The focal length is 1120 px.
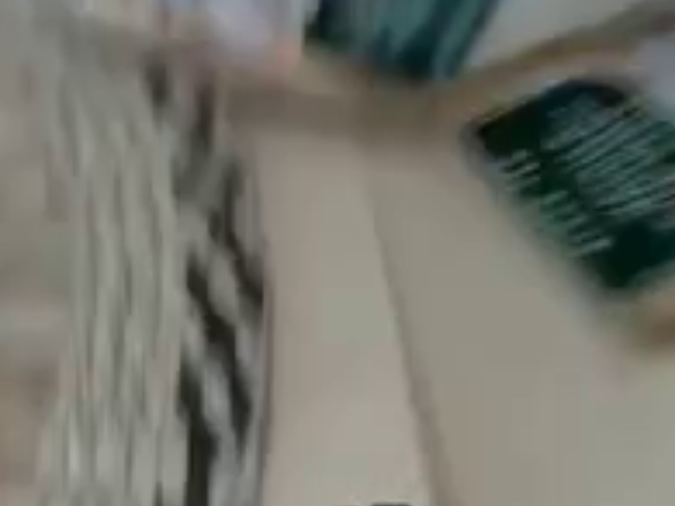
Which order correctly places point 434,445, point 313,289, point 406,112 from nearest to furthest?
point 434,445
point 313,289
point 406,112

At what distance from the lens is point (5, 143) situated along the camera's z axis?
20.1cm

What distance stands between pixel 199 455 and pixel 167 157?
0.200ft

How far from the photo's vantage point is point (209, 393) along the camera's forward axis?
162 mm

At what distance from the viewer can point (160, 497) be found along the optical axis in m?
0.151

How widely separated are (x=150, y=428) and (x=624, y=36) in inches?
4.46

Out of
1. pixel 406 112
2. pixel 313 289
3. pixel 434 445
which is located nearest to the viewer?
pixel 434 445

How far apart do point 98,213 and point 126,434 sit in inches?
1.78

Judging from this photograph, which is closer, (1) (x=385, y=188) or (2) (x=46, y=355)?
(2) (x=46, y=355)

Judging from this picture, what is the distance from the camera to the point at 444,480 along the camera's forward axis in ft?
0.508

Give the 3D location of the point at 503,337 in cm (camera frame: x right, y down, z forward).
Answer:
(2.5, 1.3, 17.0)

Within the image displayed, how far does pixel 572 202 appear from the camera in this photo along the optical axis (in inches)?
7.21

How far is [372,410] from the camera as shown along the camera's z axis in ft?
0.536

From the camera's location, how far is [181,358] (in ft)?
0.547

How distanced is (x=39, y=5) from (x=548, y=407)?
0.433 ft

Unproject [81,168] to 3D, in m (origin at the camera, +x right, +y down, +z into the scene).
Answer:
(-0.045, -0.014, 0.195)

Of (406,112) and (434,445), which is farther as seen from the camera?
(406,112)

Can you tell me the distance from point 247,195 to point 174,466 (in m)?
0.054

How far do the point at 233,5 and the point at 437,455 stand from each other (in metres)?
0.101

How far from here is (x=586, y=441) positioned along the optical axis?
0.514ft

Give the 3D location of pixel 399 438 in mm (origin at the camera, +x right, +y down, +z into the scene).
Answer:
(9, 27, 160)

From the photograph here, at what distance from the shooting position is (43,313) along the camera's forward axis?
174 millimetres
